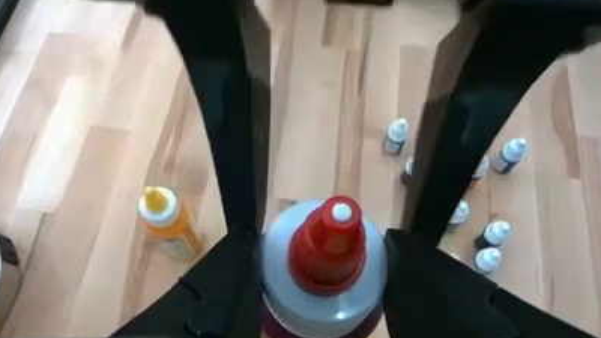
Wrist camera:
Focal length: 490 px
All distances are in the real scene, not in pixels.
Euclidean the point at 206,114–the point at 412,317 = 2.6in
further back: the point at 185,328 or the point at 206,114 = the point at 206,114
spatial distance the point at 224,329 to the point at 185,328 = 0.2in
more distant of the point at 217,93 / the point at 224,329 = the point at 217,93
distance from camera to the point at 308,117 = 19.4in
